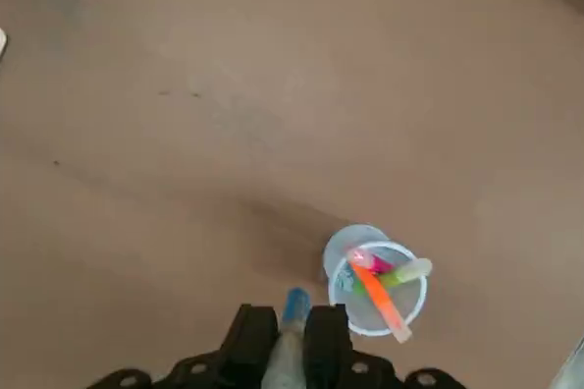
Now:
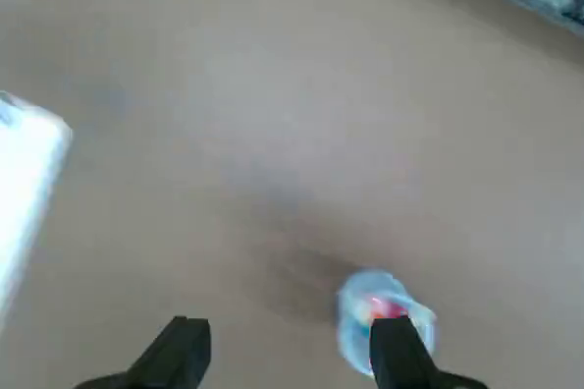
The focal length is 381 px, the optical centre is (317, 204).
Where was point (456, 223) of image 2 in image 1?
[452, 177]
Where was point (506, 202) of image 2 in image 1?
[505, 158]
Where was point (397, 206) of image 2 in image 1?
[391, 156]
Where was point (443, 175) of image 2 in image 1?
[442, 124]
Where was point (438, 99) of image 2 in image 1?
[442, 40]
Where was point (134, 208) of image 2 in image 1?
[92, 142]
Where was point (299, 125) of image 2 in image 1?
[289, 57]
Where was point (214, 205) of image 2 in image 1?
[187, 143]
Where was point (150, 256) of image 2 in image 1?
[110, 199]
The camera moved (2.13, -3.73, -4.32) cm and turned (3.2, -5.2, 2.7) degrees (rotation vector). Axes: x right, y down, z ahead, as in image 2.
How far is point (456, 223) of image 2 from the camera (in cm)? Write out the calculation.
Match in image 1: (452, 177)
Lens distortion: small
Corrected for the turn = (452, 177) rotated by (-3.2, 5.2, -2.7) degrees = (491, 190)
Shift in x = 491 - 456 = 35 px
Pixels from centre = 491 - 317 = 174 px
Depth = (focal length * move right - pixels from centre * move ahead) / shift = (381 * 2.13 - 174 * (-4.32)) / 35 = (811.53 - (-751.68)) / 35 = 1563.21 / 35 = 44.7 cm
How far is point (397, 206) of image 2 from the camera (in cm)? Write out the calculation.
Match in image 1: (391, 156)
Lens distortion: small
Corrected for the turn = (391, 156) rotated by (-3.2, 5.2, -2.7) degrees = (425, 172)
Shift in y = 172 - 206 = -34 px
Pixels from centre = 172 - 204 = -32 px
Depth = (focal length * move down - pixels from centre * move ahead) / shift = (381 * (-3.73) - (-32) * (-4.32)) / (-34) = (-1421.13 - 138.24) / (-34) = -1559.37 / (-34) = 45.9 cm
